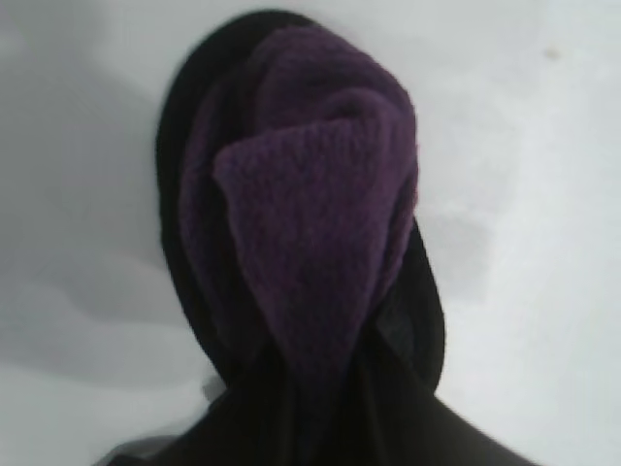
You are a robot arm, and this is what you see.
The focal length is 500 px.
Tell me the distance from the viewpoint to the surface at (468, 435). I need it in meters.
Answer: 0.070 meters
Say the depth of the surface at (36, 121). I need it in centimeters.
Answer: 11.7 centimeters
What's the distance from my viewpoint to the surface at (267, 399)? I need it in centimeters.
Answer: 8.1 centimeters
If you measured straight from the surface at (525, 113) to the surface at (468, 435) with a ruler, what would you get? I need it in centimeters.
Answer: 8.8 centimeters
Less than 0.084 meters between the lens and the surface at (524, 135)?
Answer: no
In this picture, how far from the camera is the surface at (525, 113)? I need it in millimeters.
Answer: 128 millimeters
